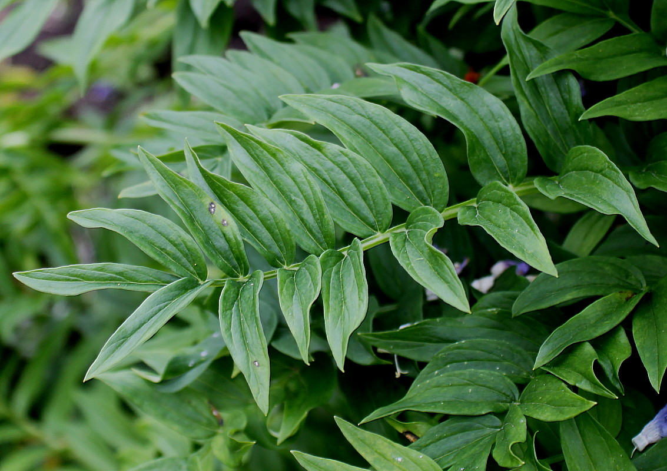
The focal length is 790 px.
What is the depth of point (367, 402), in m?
0.197
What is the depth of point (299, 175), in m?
0.167
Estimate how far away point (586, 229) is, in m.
0.200
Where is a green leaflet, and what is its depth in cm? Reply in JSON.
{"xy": [382, 146], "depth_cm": 17.5}
